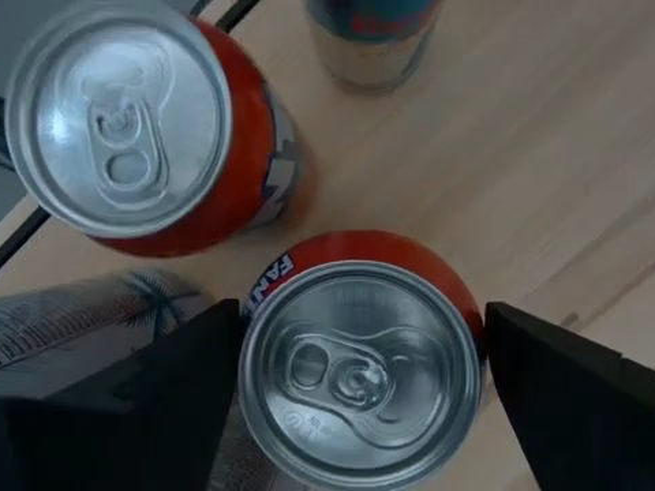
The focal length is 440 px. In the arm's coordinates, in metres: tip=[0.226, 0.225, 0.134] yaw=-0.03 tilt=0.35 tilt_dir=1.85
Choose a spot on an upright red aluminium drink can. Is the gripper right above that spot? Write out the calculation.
Upright red aluminium drink can: pixel (359, 371)
Spot straight below the gripper: (375, 326)
Error right in the image ≈ -0.003 m
Error up in the image ≈ -0.005 m
Image right, in the arm's axes = (cos(yaw), sin(yaw)) = (cos(-0.03), sin(-0.03)) = (1.000, -0.030)
Image up, in the arm's axes = (-sin(yaw), cos(yaw)) = (0.030, 1.000)
Move = error right * image right + error up * image up = -0.003 * (1.000, -0.030) + (-0.005) * (0.030, 1.000) = (-0.003, -0.005) m
Target = tip + move = (0.226, 0.225) + (-0.003, -0.005) = (0.223, 0.220) m
Length of the move = sqrt((-0.003)^2 + (-0.005)^2) = 0.006 m
Lined up (within 0.02 m)? 0.006 < 0.02, so yes
